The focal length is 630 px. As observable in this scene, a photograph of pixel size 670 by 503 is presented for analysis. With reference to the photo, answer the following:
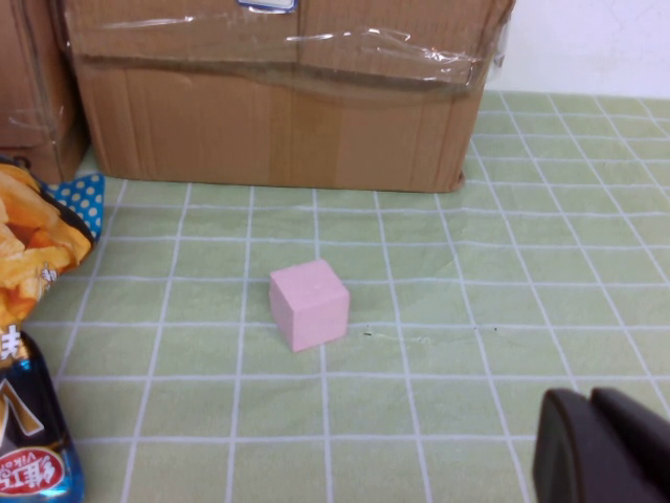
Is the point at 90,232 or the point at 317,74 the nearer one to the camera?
the point at 90,232

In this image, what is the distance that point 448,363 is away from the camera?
1.389ft

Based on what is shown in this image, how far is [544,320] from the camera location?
46.5cm

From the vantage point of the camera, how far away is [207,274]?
47.1 centimetres

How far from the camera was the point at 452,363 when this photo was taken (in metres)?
0.424

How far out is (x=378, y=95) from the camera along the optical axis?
50.7cm

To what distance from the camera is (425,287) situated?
0.481 m

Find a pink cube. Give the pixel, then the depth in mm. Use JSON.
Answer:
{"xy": [308, 303], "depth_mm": 399}

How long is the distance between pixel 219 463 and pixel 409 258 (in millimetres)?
228

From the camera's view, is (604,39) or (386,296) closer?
(386,296)

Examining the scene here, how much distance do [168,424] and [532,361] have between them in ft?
0.787

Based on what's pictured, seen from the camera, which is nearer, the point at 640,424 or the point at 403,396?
the point at 640,424

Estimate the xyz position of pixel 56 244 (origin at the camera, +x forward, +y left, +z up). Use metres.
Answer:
(0.374, 0.162, 0.012)

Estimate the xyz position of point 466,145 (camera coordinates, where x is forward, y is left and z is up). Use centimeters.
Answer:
(54.5, -11.4, 10.3)

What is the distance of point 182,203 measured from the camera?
53.3 centimetres

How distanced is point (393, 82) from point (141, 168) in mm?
225

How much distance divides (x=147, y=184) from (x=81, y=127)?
0.078 meters

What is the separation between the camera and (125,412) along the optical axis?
373 mm
